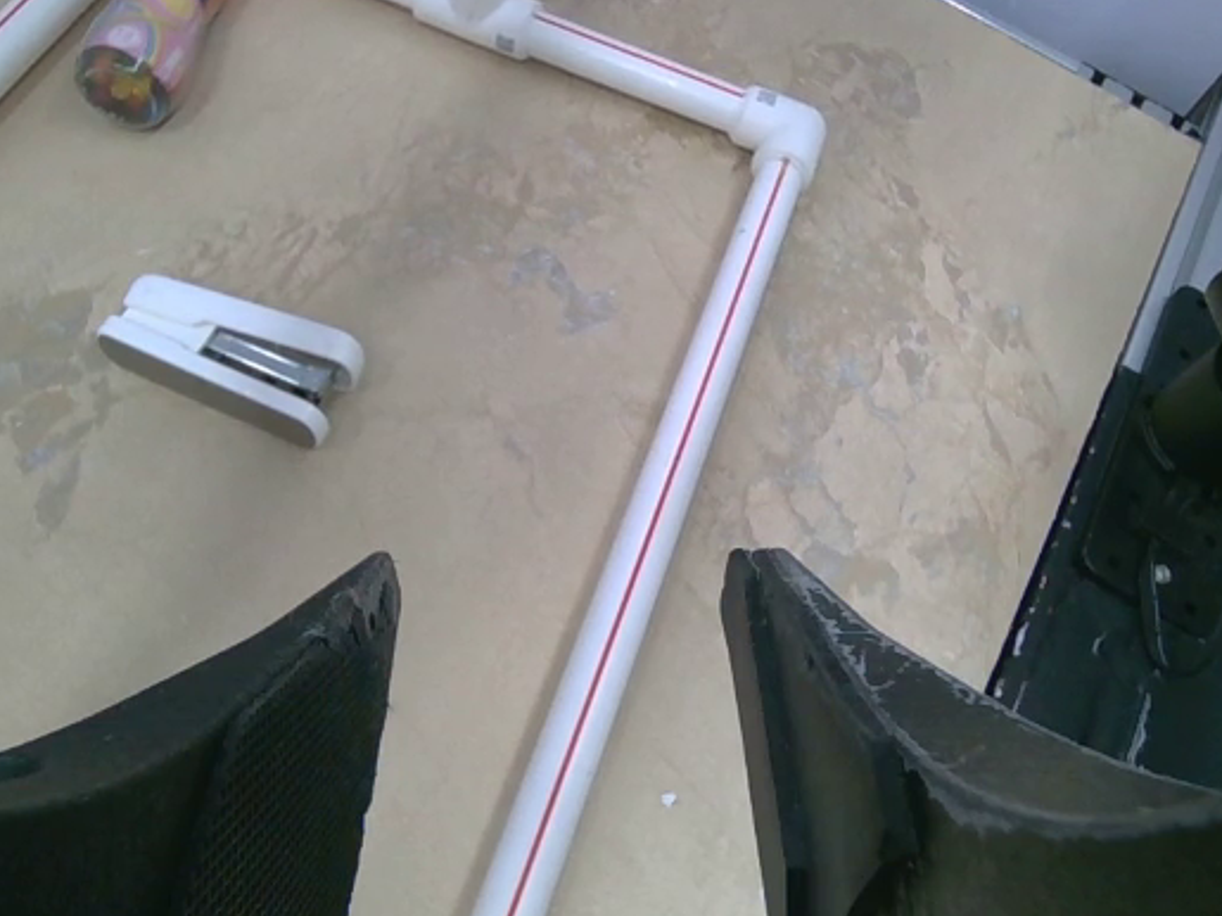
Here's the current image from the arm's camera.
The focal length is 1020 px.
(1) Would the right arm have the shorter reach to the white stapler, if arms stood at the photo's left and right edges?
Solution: no
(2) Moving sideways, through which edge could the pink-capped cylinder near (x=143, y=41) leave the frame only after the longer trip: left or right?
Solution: right
